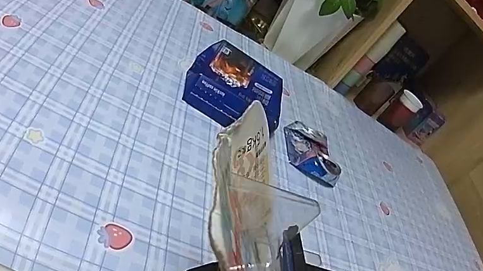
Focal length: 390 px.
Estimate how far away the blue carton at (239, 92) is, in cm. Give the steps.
Real span ≈ 14.7 cm
Opposite edges: (193, 63), (279, 118)
Apparent span = sqrt((279 - 193)^2 + (118 - 63)^2) = 102 px
Depth = focal length * real span / apparent span = 390 * 14.7 / 102 = 56.2 cm
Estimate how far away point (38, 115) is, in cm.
32.5
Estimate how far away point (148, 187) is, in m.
0.354
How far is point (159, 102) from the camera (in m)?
0.453
